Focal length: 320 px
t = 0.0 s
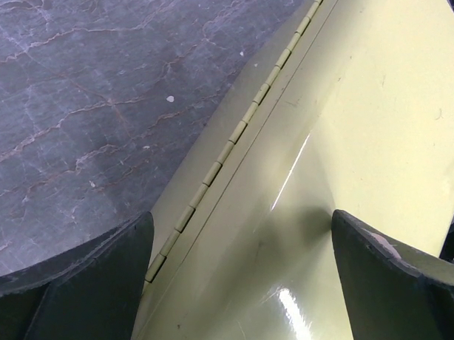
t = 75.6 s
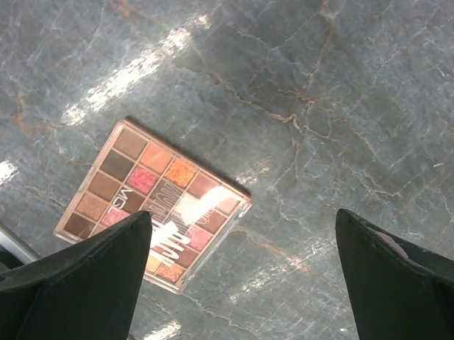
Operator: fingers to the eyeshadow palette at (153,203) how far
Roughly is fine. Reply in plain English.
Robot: My estimate: 0.10 m.
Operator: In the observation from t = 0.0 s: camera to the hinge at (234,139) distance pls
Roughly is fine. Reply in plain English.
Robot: I'd say 0.15 m.
